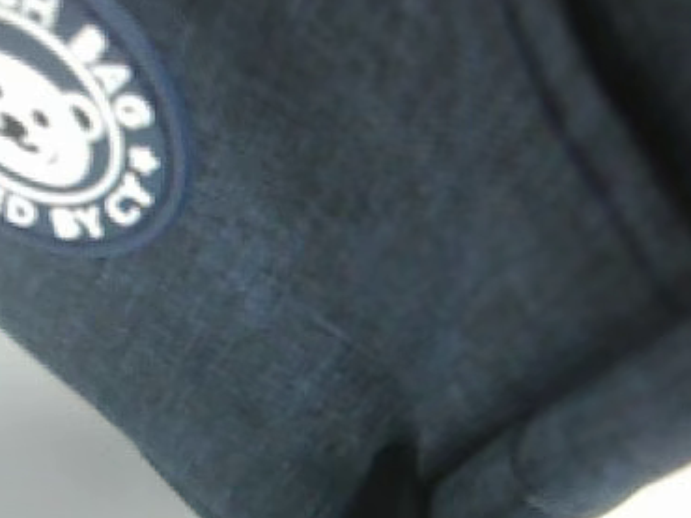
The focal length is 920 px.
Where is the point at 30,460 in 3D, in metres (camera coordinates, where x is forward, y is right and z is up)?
(0.163, -0.054, -0.035)

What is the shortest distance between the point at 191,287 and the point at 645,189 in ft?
0.190

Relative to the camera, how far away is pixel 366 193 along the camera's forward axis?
10.4 cm

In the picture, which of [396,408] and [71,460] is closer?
[396,408]

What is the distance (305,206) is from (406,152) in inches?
0.58

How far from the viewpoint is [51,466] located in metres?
0.164

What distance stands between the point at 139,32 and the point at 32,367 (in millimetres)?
84

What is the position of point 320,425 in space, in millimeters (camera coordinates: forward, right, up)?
(117, -3, -21)

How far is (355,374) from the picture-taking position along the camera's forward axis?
4.45 inches

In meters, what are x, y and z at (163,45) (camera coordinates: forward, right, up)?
(0.104, -0.020, 0.023)

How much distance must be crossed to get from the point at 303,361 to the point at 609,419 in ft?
0.135

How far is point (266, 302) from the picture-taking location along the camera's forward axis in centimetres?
11.5

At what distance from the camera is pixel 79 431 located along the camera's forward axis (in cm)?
16.7

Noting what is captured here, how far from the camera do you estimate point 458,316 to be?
0.336ft

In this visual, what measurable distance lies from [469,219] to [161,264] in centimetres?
4.2

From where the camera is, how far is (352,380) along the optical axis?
0.372 feet

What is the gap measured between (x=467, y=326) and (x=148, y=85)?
45 mm

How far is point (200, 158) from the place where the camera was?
0.360 ft

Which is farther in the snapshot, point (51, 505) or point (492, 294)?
point (51, 505)

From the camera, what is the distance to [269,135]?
106mm

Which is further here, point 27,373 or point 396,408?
point 27,373
